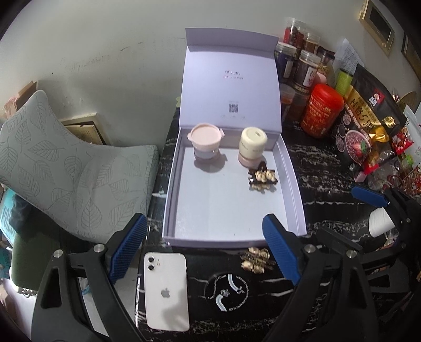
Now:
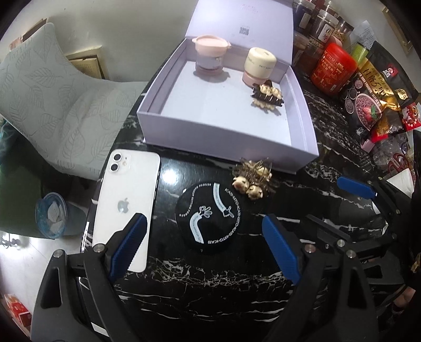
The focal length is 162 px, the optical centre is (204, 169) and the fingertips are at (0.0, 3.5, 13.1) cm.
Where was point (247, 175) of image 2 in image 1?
[251, 260]
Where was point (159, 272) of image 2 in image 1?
[198, 328]
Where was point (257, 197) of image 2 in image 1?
[261, 273]
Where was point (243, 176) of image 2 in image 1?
[248, 261]
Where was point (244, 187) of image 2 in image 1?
[250, 269]
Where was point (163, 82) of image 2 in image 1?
[172, 192]
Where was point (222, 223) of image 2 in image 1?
[237, 297]
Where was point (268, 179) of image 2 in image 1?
[267, 259]
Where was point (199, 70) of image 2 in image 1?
[199, 160]
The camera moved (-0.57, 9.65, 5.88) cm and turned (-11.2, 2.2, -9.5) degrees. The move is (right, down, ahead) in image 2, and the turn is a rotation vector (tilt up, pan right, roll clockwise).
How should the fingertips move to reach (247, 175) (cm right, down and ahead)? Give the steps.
Match in image 1: (251, 260)
Lens distortion: too large to triangulate
Depth by eye ≈ 17.9 cm
Right of the camera = (x - centre x) × depth / focal length = (247 - 204) × 17.9 / 162 = 4.8 cm
Down from the camera = (y - centre y) × depth / focal length = (175 - 169) × 17.9 / 162 = 0.7 cm
Offset = (right, down, depth) - fingertips = (4.8, 0.7, 17.9) - (0.0, 3.5, 13.1) = (4.8, -2.8, 4.8) cm
Is that point where the fingertips would close? no
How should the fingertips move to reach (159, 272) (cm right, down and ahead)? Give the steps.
Match in image 1: (198, 328)
Lens distortion: too large to triangulate
Depth by eye ≈ 14.2 cm
Right of the camera ≈ -4.9 cm
Down from the camera ≈ 11.0 cm
Offset = (right, down, depth) - fingertips = (-4.9, 11.0, 14.2) - (0.0, 3.5, 13.1) = (-4.9, 7.5, 1.1) cm
Is that point where the fingertips would close? no
